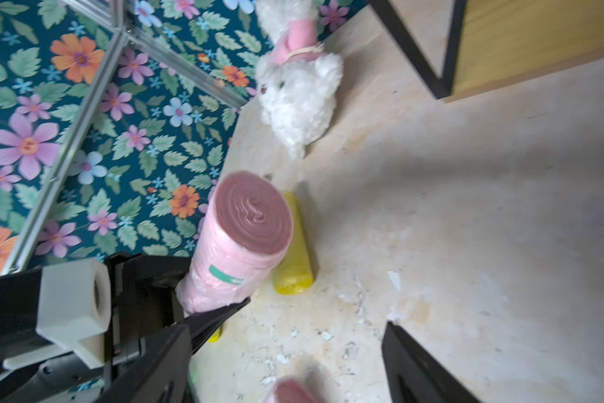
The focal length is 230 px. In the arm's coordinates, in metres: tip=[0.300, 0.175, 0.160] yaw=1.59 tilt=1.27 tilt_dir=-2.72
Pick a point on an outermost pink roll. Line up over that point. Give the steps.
Outermost pink roll: pixel (213, 289)
Where the gripper would land: (451, 360)
Gap right in the picture ≈ -0.059 m
Gap up in the picture ≈ 0.030 m
Picture right, in the arm's axes = (cos(yaw), sin(yaw)) = (cos(1.59), sin(1.59)) = (-0.019, 1.000)
Picture up, in the arm's axes = (-sin(yaw), cos(yaw)) = (-1.000, -0.019)
Move = gap right × picture right + gap up × picture up = -0.059 × (-0.019, 1.000) + 0.030 × (-1.000, -0.019) = (-0.029, -0.060) m
Target = tip + move = (0.300, 0.175) + (-0.029, -0.060) = (0.271, 0.115) m
Length of the move = √((-0.029)² + (-0.060)²) = 0.067 m
Already lined up (within 0.02 m)? 0.067 ≥ 0.02, so no
